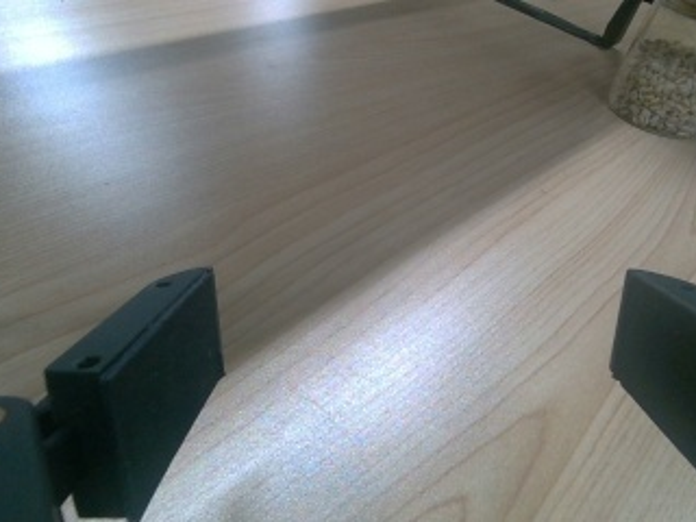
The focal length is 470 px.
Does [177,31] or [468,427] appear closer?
[468,427]

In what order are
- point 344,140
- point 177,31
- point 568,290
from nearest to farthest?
point 568,290 → point 344,140 → point 177,31

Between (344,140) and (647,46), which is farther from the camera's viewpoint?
(647,46)

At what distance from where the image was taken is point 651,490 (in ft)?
0.433

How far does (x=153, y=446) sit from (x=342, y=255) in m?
0.122

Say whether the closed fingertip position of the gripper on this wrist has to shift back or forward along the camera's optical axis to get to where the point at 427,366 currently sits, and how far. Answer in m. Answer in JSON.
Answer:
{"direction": "forward", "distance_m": 0.044}

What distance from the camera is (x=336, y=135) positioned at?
243mm

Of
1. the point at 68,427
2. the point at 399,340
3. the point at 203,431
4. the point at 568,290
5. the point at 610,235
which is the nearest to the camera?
the point at 68,427

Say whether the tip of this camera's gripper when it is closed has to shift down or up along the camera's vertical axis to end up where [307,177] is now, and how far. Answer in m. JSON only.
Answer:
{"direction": "up", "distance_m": 0.045}

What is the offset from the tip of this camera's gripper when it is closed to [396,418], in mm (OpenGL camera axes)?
(-2, -41, -30)

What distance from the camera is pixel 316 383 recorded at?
5.82 inches

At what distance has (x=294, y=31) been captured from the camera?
0.328 m

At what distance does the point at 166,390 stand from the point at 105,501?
17mm

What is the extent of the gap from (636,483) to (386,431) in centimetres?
7.5

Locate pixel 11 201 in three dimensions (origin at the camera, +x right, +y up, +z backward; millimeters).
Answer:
(-132, 24, -191)

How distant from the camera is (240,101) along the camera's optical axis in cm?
25.8

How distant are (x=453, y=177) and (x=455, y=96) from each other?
8.5 cm

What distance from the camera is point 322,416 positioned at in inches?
5.54

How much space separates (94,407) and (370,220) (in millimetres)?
151

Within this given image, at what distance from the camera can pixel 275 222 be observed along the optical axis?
0.196 m

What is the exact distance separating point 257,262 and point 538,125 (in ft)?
0.628

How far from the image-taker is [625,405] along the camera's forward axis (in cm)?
15.0

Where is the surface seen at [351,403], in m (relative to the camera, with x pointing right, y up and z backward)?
(0.001, -0.044, -0.144)

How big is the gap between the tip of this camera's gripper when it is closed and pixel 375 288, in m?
0.065

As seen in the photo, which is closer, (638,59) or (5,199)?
(5,199)

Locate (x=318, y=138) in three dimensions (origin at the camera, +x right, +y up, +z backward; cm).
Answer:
(-1.4, 6.3, -24.1)

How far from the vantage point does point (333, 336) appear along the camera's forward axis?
0.161 meters
